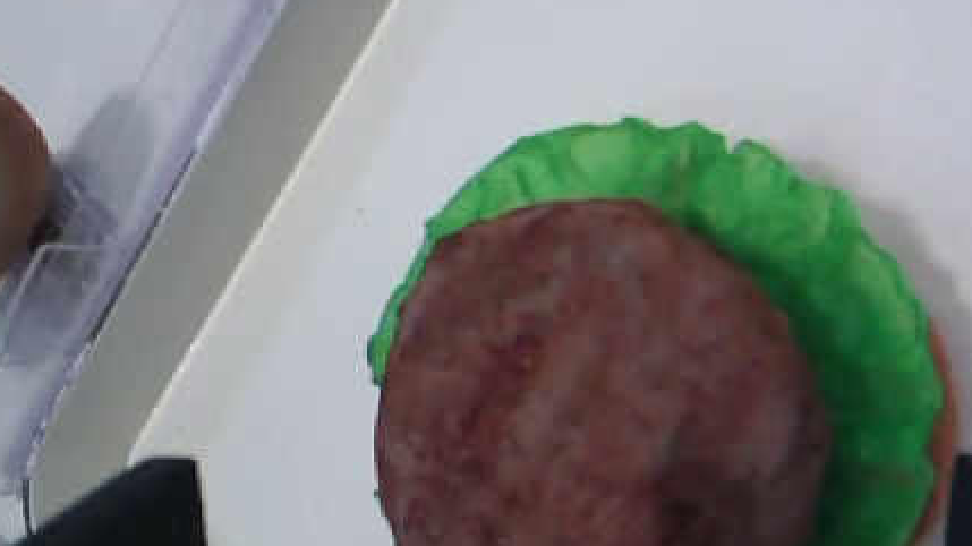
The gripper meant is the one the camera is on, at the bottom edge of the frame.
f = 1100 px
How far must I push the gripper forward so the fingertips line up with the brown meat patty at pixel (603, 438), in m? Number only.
0.064
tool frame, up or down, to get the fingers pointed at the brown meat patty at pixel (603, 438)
down
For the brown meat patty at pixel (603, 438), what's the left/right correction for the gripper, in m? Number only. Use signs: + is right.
+0.005
